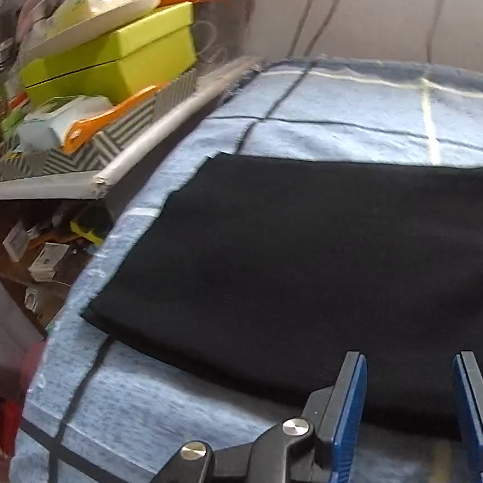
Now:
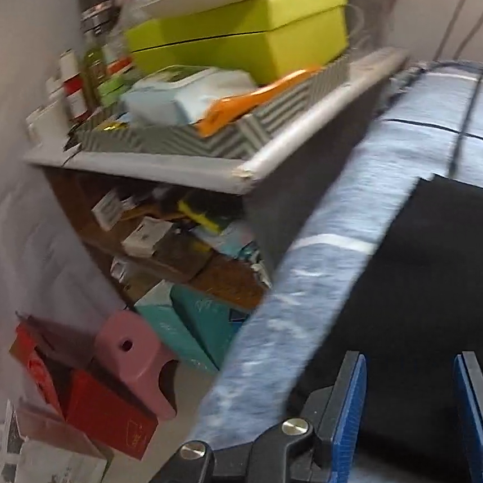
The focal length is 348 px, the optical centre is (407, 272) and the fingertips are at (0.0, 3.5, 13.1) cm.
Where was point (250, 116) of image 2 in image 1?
[101, 132]
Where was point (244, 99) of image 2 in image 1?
[98, 120]
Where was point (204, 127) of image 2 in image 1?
[67, 147]
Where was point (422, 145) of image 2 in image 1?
[221, 133]
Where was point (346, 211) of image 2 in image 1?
[151, 190]
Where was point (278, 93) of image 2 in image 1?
[125, 111]
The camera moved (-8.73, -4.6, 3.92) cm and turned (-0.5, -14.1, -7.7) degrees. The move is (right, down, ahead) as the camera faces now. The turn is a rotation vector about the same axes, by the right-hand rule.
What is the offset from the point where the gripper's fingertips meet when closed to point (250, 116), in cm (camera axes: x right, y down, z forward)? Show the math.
Same point in image 1: (101, 132)
Lens distortion: too large to triangulate
Depth: about 23.7 cm
Right of the camera: about -12.5 cm
Down from the camera: about -12.5 cm
From the fingertips = (right, down, depth) - fingertips = (-12.5, -12.5, 23.7) - (0.0, 3.5, 13.1) = (-12.5, -16.0, 10.6) cm
Between the fingers? no
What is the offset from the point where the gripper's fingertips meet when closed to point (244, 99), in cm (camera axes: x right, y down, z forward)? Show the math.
Same point in image 1: (98, 120)
Lens distortion: too large to triangulate
Depth: about 22.7 cm
Right of the camera: about -12.8 cm
Down from the camera: about -13.6 cm
From the fingertips = (right, down, depth) - fingertips = (-12.8, -13.6, 22.7) - (0.0, 3.5, 13.1) = (-12.8, -17.1, 9.6) cm
Between the fingers? no
